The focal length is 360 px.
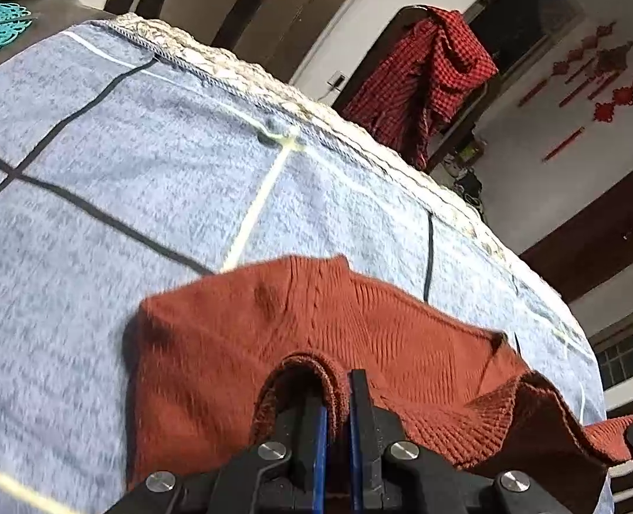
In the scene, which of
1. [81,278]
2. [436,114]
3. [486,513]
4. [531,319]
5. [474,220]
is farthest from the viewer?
[436,114]

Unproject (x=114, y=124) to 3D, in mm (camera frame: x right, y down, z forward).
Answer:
(-149, -100, 224)

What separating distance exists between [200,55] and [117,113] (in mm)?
159

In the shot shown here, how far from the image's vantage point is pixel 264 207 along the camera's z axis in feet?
0.87

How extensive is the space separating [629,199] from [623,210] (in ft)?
0.34

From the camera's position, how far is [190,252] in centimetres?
21.2

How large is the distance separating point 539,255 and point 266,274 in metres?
2.55

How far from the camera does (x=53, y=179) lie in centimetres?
17.8

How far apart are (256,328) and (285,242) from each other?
0.259ft

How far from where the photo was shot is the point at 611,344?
6.856 feet

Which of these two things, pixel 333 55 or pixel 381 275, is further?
pixel 333 55

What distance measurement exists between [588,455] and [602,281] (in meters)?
3.09

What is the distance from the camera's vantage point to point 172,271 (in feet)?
0.65

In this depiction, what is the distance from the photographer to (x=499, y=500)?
0.06 meters

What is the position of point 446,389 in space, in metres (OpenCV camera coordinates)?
(0.101, 0.103, 0.256)

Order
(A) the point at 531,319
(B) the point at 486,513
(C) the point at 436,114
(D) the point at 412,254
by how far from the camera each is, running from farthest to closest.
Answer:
(C) the point at 436,114 > (A) the point at 531,319 > (D) the point at 412,254 > (B) the point at 486,513

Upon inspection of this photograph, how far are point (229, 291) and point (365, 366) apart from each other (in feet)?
0.32

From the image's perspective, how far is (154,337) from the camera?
150 mm

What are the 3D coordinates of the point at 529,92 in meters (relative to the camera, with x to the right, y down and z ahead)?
(1.826, -1.490, 2.531)

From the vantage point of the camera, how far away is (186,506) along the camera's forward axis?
63mm

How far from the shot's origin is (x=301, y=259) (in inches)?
9.39

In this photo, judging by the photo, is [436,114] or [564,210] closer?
[436,114]

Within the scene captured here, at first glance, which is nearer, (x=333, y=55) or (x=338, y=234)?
(x=338, y=234)
